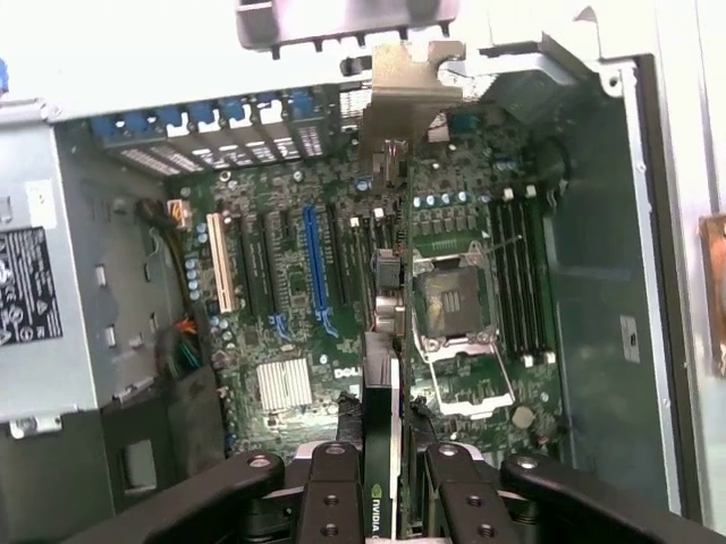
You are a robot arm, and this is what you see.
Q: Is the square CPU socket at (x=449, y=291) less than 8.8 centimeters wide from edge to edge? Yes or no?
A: yes
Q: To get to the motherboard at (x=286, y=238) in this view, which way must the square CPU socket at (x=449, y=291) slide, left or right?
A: left
